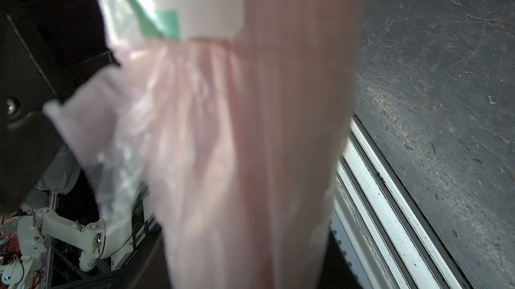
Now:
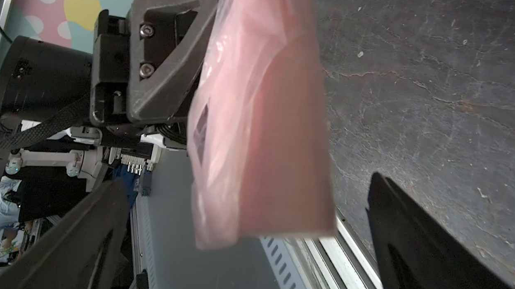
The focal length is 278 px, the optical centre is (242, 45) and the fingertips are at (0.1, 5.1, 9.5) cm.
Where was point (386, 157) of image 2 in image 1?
[405, 67]
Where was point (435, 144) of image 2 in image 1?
[457, 57]
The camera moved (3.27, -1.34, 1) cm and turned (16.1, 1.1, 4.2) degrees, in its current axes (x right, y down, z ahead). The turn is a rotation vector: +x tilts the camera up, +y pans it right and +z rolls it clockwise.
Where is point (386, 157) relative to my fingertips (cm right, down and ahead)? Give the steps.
Match in image 1: (405, 67)
Lens distortion: small
Without the rotation = (405, 67) rotated by (-16.1, -1.1, -4.2) degrees = (411, 136)
Parallax in x = 411 − 386 = 25 px
Pixels from centre = 411 − 242 = 169 px
Depth = (focal length × move right − pixels from centre × move ahead) ÷ parallax = (278 × 3.27 − 169 × 1) ÷ 25 = (909.06 − 169) ÷ 25 = 740.06 ÷ 25 = 29.6 cm
Right of the camera ≈ 15.4 cm
Down from the camera ≈ 11.2 cm
From the fingertips = (right, down, depth) − fingertips = (15.4, 11.2, 29.6) − (0.1, 5.1, 9.5) = (15.3, 6.1, 20.1) cm
Would closing now pinch that exact spot? no
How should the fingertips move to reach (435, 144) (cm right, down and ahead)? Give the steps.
Match in image 1: (457, 57)
Lens distortion: small
Without the rotation = (457, 57) rotated by (-16.1, -1.1, -4.2) degrees = (461, 121)
Parallax in x = 461 − 435 = 26 px
Pixels from centre = 461 − 242 = 219 px
Depth = (focal length × move right − pixels from centre × move ahead) ÷ parallax = (278 × 3.27 − 219 × 1) ÷ 26 = (909.06 − 219) ÷ 26 = 690.06 ÷ 26 = 26.5 cm
Right of the camera ≈ 18.5 cm
Down from the camera ≈ 8.8 cm
From the fingertips = (right, down, depth) − fingertips = (18.5, 8.8, 26.5) − (0.1, 5.1, 9.5) = (18.4, 3.7, 17.0) cm
Would closing now pinch that exact spot? no
